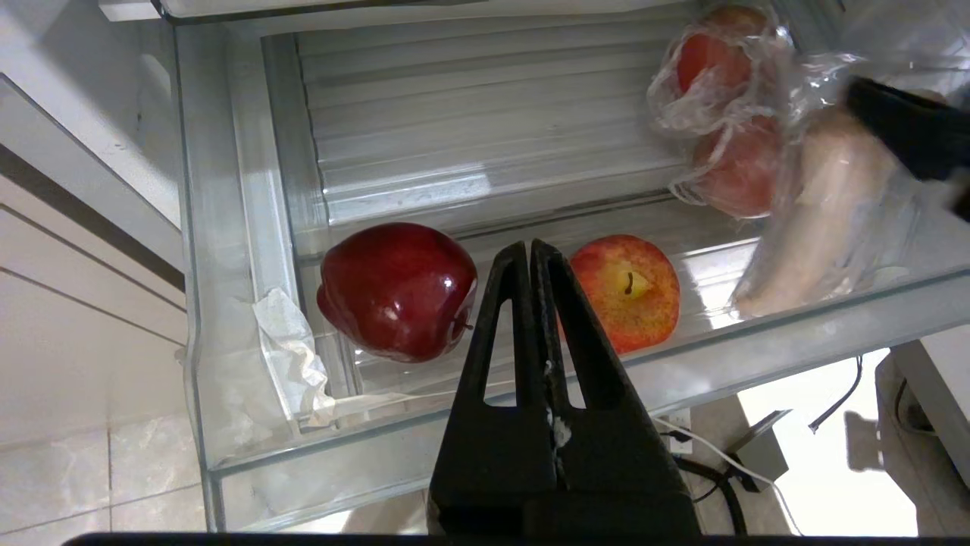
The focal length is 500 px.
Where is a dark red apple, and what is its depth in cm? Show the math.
Location: (395, 290)
Edges: (383, 356), (409, 223)
Span in the image = sqrt((409 - 383)^2 + (356 - 223)^2) = 136 px
Physical span: about 7.4 cm
Distance = focal length * physical span / span in the image = 500 * 7.4 / 136 = 27.2 cm
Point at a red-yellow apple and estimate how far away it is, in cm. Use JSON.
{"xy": [628, 293], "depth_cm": 27.5}
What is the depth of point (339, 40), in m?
0.361
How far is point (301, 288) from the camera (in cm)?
27.9
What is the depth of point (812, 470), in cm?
118.9
